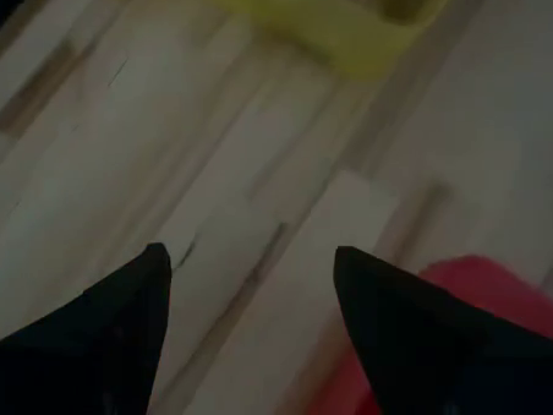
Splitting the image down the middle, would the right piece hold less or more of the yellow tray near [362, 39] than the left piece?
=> more
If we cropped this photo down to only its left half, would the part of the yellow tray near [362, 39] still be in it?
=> no
